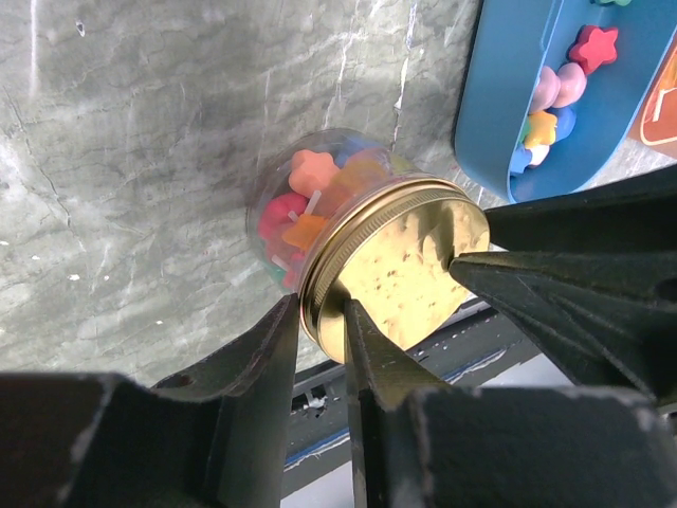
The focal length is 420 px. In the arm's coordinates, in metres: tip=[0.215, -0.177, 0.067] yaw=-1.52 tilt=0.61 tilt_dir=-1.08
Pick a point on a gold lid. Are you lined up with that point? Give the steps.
Gold lid: pixel (386, 258)
Going straight down, the gripper lands at: (320, 305)
Offset right in the image: about 0.024 m
Offset up in the image: about 0.016 m
Image right, in the arm's axes = (cos(yaw), sin(yaw)) = (cos(-1.52), sin(-1.52)) = (0.051, -0.999)
Image up, in the arm's axes = (-sin(yaw), cos(yaw)) = (0.999, 0.051)
Move = offset right * image right + offset up * image up = 0.024 * (0.051, -0.999) + 0.016 * (0.999, 0.051) = (0.017, -0.023) m
New position = tip + move = (0.215, -0.177) + (0.017, -0.023) = (0.232, -0.200) m
Length of the move = sqrt(0.017^2 + (-0.023)^2) = 0.029 m
Lined up (within 0.02 m)? 0.029 >= 0.02, so no
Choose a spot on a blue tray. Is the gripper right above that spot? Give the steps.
Blue tray: pixel (525, 36)
Going straight down, the gripper lands at: (320, 305)
Offset right in the image: about 0.111 m
Offset up in the image: about 0.076 m
Image right, in the arm's axes = (cos(yaw), sin(yaw)) = (cos(-1.52), sin(-1.52)) = (0.051, -0.999)
Image up, in the arm's axes = (-sin(yaw), cos(yaw)) = (0.999, 0.051)
Move = offset right * image right + offset up * image up = 0.111 * (0.051, -0.999) + 0.076 * (0.999, 0.051) = (0.082, -0.107) m
New position = tip + move = (0.215, -0.177) + (0.082, -0.107) = (0.297, -0.284) m
Length of the move = sqrt(0.082^2 + (-0.107)^2) = 0.135 m
Lined up (within 0.02 m)? 0.135 >= 0.02, so no
